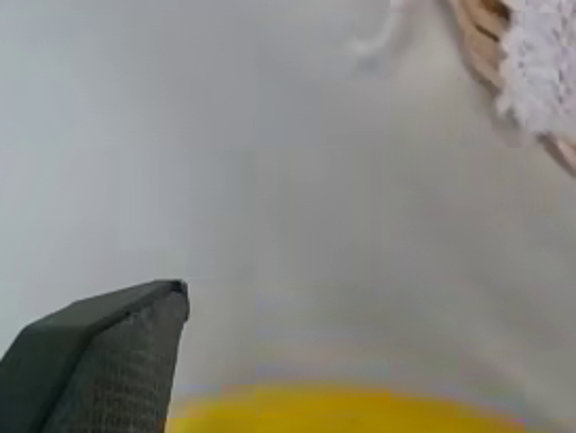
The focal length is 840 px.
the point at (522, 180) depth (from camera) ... 19.8 cm.
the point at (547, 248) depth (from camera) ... 18.8 cm.
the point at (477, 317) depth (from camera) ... 17.9 cm.
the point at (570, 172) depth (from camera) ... 19.8 cm.
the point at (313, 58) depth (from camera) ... 21.9 cm.
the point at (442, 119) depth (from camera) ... 20.8 cm.
